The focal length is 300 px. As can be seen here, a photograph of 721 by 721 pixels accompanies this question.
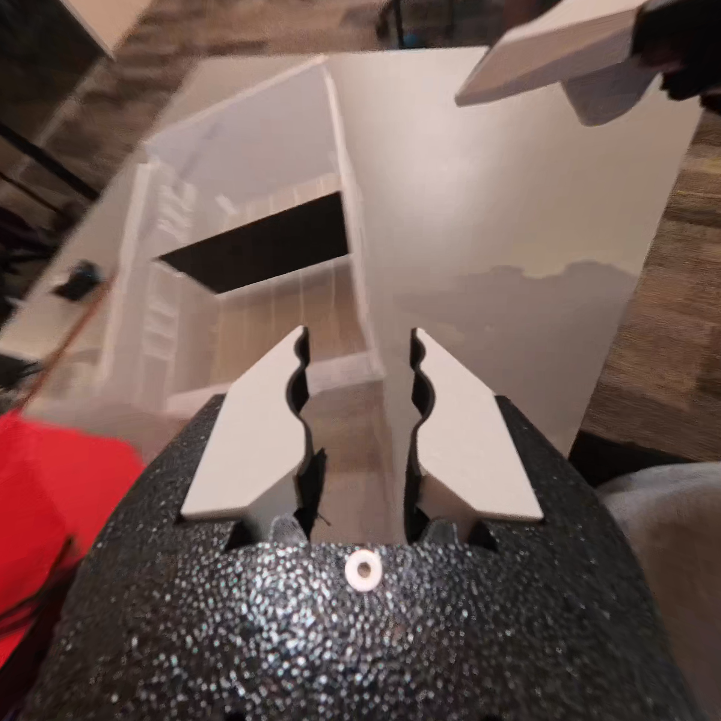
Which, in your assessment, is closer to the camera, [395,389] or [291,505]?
[291,505]

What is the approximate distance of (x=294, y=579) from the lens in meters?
0.049

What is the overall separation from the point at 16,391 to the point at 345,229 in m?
0.518

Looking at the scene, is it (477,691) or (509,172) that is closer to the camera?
(477,691)

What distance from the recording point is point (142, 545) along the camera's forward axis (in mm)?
56

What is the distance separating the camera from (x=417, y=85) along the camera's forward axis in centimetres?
38.0

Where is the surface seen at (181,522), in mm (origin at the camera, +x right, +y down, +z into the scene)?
(-36, 32, 60)

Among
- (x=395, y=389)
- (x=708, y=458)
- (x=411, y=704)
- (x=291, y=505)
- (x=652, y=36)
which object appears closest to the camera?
(x=411, y=704)

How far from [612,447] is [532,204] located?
0.290 m

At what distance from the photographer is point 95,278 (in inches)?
17.37

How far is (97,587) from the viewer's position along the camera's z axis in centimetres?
5.1

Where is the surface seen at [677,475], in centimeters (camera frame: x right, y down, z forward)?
(27.9, 10.1, 26.6)

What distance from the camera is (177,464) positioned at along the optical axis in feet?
0.232

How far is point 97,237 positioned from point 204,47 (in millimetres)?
2843

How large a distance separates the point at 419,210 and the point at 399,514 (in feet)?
0.952

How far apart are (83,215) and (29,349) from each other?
224.6 centimetres

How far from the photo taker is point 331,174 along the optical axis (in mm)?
376

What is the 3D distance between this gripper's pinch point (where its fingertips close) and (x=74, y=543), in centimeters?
39.5

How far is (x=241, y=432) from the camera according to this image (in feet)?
0.260

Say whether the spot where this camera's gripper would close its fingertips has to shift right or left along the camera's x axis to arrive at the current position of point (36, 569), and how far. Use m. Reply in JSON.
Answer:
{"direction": "left", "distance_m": 0.329}

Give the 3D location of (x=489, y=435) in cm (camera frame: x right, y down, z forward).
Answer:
(3.4, 2.0, 7.9)

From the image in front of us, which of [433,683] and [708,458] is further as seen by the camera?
[708,458]

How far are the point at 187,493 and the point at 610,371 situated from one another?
1054mm

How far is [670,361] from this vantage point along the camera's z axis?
0.799 m

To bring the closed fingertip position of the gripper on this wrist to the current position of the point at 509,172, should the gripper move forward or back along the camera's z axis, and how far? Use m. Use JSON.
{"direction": "forward", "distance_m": 0.148}

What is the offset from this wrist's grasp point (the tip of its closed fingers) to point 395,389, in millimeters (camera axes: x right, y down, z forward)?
(31, 41, 113)

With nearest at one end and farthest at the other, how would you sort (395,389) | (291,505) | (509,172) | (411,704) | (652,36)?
(411,704)
(291,505)
(652,36)
(395,389)
(509,172)
